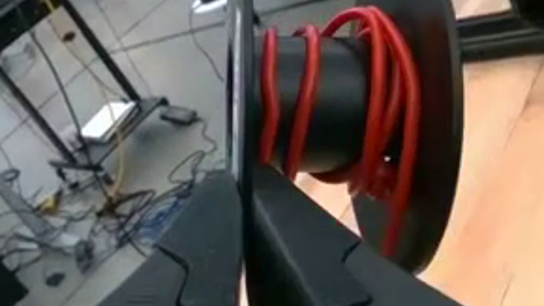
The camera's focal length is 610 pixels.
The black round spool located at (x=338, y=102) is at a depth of 14 cm.
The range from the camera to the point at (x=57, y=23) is 272 cm.
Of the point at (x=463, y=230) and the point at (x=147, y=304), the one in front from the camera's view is the point at (x=147, y=304).
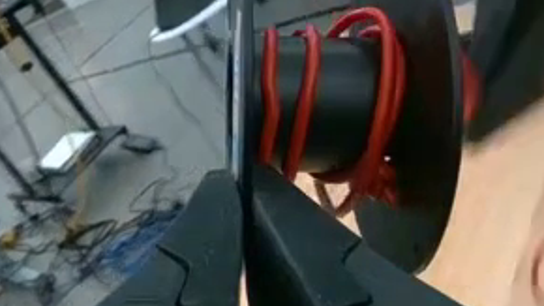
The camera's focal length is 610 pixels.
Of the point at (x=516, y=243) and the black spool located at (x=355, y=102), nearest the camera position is the black spool located at (x=355, y=102).
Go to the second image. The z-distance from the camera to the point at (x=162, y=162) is 282 cm.
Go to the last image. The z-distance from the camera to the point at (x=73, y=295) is 226 cm.
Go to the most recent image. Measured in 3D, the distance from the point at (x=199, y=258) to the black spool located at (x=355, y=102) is 7 cm.
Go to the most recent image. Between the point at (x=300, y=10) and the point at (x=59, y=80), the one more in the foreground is the point at (x=59, y=80).
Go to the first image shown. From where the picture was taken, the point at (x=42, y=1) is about 258 cm away.
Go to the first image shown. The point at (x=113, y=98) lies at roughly 315 cm from the camera.
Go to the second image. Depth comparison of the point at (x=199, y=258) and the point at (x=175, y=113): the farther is the point at (x=175, y=113).
